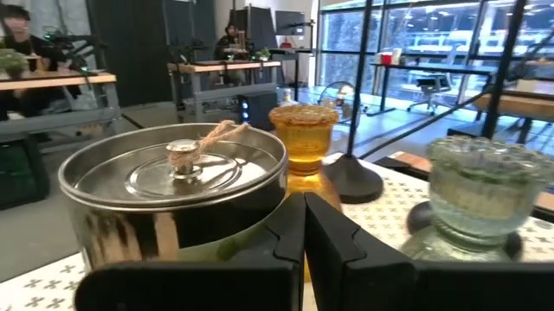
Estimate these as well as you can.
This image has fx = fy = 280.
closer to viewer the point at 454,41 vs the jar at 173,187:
the jar at 173,187
